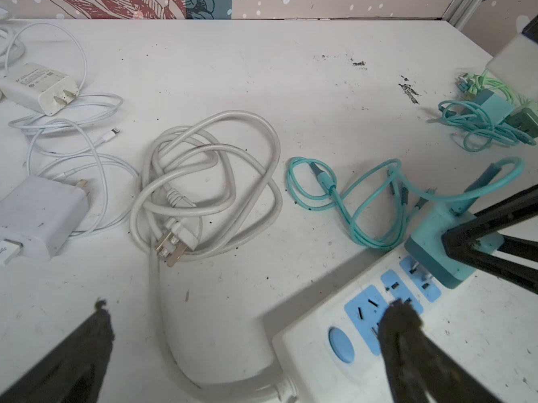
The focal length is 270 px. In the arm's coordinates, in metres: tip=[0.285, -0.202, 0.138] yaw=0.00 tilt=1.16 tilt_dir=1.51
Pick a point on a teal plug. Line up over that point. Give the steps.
Teal plug: pixel (430, 230)
Where the gripper would land: (214, 364)
Offset right in the picture ≈ 0.146 m
Offset up in the picture ≈ 0.070 m
Picture right, in the arm's axes = (cos(yaw), sin(yaw)) = (cos(0.00), sin(0.00)) = (1.000, 0.000)
Picture up, in the arm's axes = (-sin(yaw), cos(yaw)) = (0.000, 1.000)
Move = offset right × picture right + offset up × picture up = 0.146 × (1.000, 0.000) + 0.070 × (0.000, 1.000) = (0.146, 0.070) m
Target = tip + move = (0.285, -0.202) + (0.146, 0.070) = (0.431, -0.132) m
Distance to move = √(0.146² + 0.070²) = 0.162 m
Lined up to begin with (within 0.02 m)? 0.162 ≥ 0.02, so no
